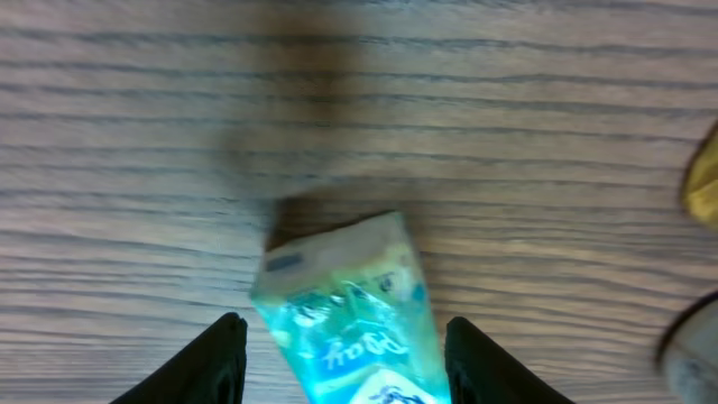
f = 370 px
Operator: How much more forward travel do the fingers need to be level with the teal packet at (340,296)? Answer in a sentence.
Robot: The remaining forward travel before the fingers are even with the teal packet at (340,296) is 9 millimetres.
